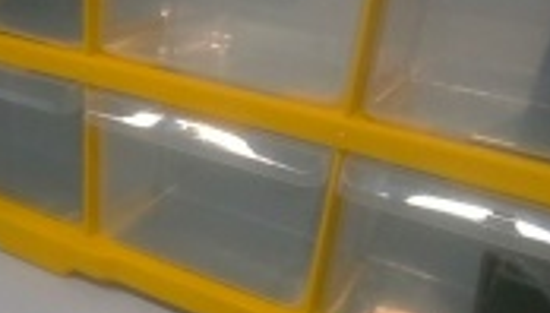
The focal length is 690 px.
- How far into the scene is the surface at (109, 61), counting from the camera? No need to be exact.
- Close to 30 cm.
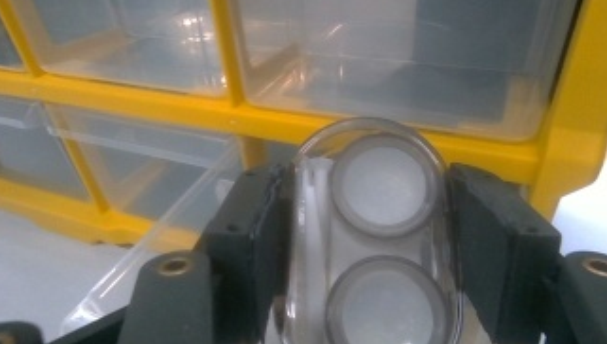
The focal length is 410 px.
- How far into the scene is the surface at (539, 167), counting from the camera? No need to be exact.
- Close to 13 cm.
